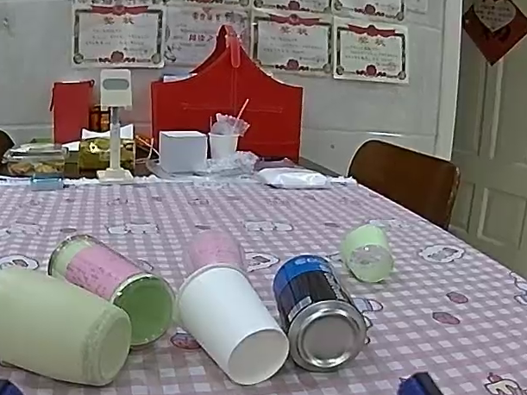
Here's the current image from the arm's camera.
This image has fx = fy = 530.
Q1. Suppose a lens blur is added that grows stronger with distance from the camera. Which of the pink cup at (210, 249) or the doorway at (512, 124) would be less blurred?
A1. the pink cup

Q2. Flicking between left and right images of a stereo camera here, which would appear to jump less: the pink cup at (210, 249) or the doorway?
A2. the doorway

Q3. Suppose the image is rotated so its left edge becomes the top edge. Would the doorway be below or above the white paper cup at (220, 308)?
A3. below

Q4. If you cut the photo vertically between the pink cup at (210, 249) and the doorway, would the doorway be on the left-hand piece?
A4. no

